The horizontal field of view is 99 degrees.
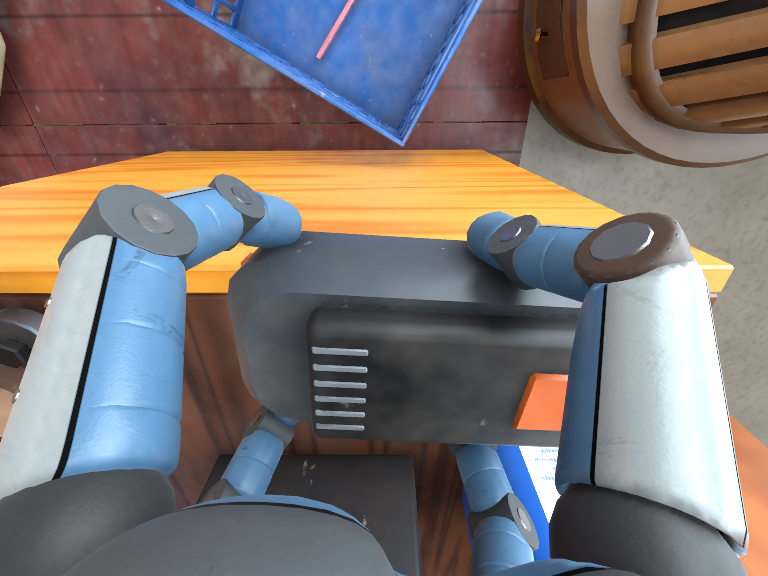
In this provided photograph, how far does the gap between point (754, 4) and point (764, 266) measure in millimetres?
939

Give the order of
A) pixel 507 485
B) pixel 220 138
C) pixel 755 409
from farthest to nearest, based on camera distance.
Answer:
pixel 755 409
pixel 220 138
pixel 507 485

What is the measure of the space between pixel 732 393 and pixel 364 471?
1.662 meters

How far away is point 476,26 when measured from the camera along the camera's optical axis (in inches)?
27.94

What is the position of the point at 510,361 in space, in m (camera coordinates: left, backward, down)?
(-0.046, -0.118, 0.027)

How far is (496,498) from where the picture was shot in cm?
14.5

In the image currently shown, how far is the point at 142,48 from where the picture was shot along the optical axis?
0.733m

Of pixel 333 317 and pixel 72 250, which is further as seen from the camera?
pixel 333 317

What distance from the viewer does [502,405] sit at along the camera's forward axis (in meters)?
0.129

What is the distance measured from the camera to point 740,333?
110.7 centimetres

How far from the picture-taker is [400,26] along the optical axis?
0.706 m

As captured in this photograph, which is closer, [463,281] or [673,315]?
[673,315]

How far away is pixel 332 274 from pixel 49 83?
1.108 m

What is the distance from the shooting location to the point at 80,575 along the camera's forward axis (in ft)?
0.090

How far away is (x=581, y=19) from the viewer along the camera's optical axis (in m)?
0.489

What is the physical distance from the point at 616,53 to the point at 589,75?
0.137 ft

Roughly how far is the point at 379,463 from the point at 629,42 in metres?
0.680

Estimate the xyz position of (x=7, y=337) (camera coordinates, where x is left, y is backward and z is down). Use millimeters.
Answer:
(267, -231, 35)

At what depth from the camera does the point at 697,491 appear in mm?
43

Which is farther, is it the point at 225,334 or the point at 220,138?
the point at 220,138

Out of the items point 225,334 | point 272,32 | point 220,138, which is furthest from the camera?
point 220,138

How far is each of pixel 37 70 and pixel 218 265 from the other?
3.266 ft

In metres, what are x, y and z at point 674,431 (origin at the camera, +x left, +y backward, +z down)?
(-0.043, -0.048, 0.021)
